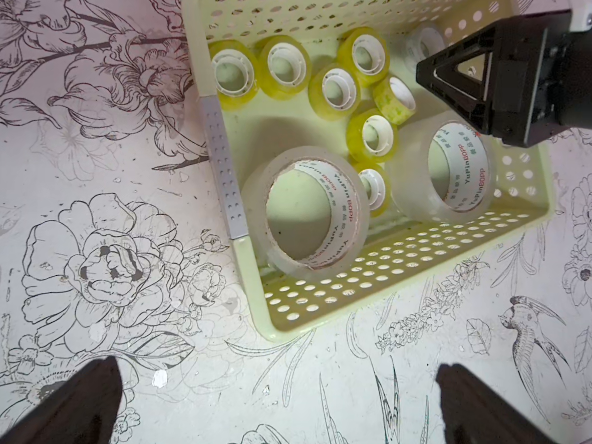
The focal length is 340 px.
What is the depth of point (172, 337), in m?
0.256
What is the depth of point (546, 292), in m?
0.417
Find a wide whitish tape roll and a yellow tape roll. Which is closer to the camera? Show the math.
Wide whitish tape roll: pixel (309, 161), depth ≈ 26.3 cm
Yellow tape roll: pixel (285, 59), depth ≈ 29.7 cm
Comparison: 26.3 < 29.7
Answer: wide whitish tape roll
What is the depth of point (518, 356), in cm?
39.2
